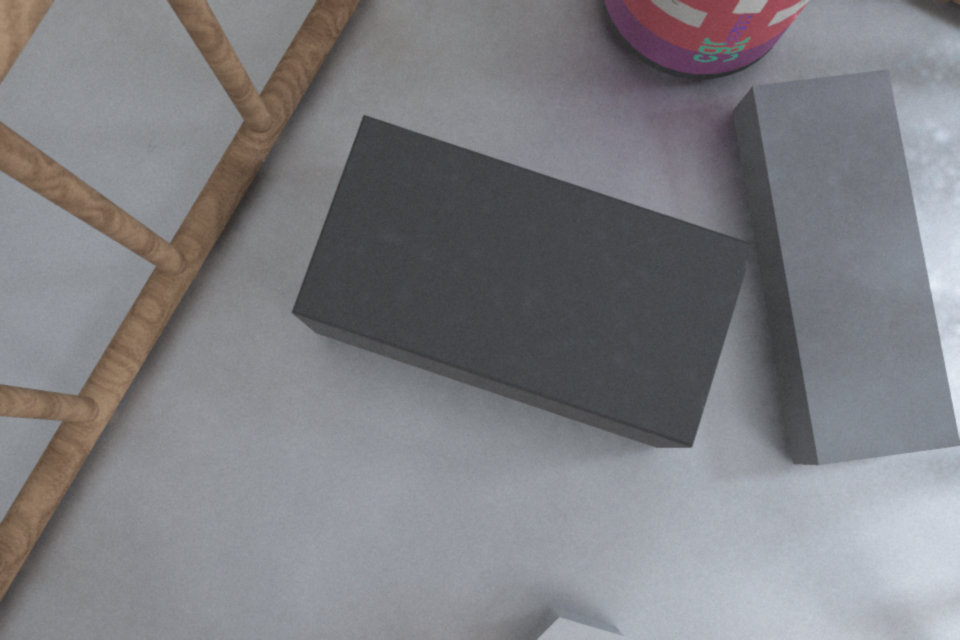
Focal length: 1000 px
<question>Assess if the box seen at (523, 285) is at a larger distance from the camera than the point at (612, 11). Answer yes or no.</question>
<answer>No</answer>
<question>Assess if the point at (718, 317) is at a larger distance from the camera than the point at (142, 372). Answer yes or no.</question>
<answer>No</answer>
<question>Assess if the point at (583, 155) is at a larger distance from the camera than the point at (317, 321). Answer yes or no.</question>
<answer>Yes</answer>
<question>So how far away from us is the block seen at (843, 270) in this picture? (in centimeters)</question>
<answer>28.3 cm</answer>
